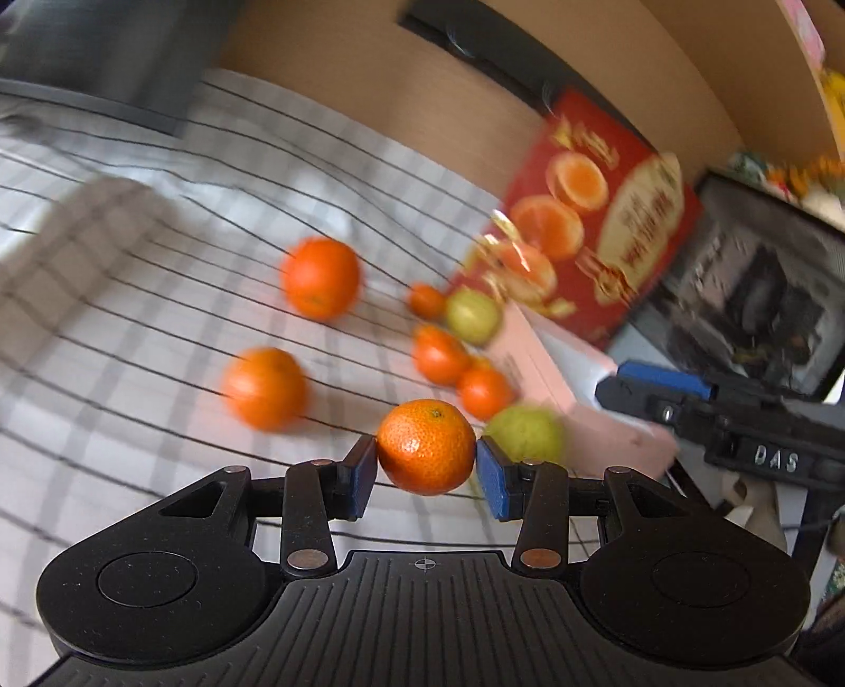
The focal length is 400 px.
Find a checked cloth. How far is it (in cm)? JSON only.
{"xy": [105, 339], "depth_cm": 18.6}
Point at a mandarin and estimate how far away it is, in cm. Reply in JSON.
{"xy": [427, 446], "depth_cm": 13.5}
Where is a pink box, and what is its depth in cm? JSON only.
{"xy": [549, 370], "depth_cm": 36.2}
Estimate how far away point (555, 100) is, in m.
0.430
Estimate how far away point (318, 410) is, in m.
0.252
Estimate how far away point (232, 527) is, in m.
0.067
